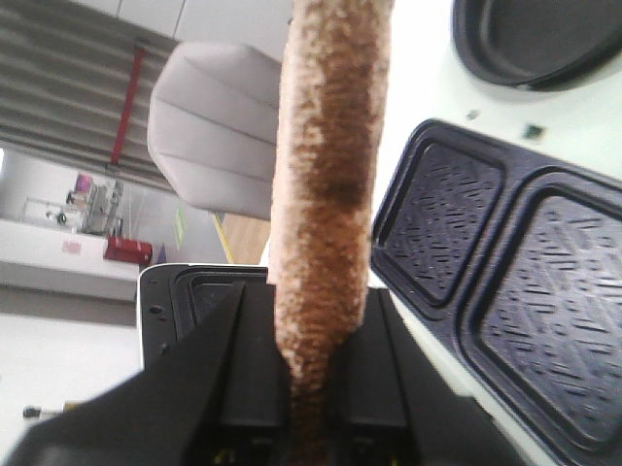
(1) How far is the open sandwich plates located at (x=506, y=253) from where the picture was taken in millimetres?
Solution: Approximately 298 millimeters
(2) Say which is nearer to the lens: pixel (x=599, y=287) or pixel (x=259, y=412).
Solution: Pixel (x=259, y=412)
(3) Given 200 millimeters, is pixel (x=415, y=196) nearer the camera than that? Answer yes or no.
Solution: No
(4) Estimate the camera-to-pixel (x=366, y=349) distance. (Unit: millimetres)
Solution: Approximately 88 millimeters
